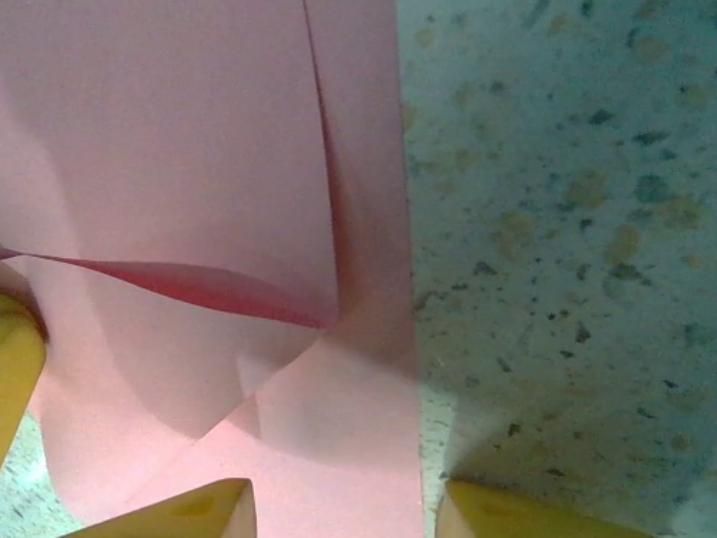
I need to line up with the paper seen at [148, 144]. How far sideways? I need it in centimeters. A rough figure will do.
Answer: 3 centimeters left
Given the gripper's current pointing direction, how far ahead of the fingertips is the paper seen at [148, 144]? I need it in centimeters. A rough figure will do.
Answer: 1 centimeter
